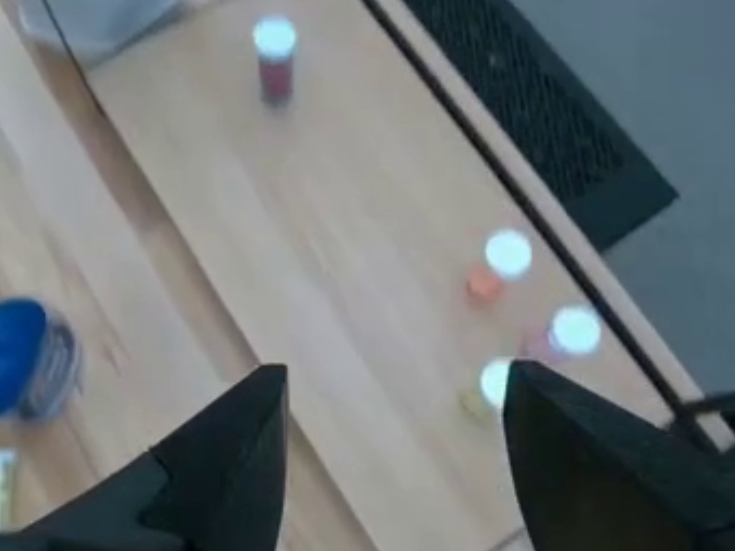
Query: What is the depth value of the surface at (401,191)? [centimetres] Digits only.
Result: 46.5
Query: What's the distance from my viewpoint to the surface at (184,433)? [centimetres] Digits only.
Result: 7.8
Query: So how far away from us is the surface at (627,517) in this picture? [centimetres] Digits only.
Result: 7.1
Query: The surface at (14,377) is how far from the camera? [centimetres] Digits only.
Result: 37.0
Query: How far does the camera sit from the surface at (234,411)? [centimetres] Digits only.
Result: 8.4
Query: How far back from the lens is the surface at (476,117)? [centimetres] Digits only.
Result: 53.0
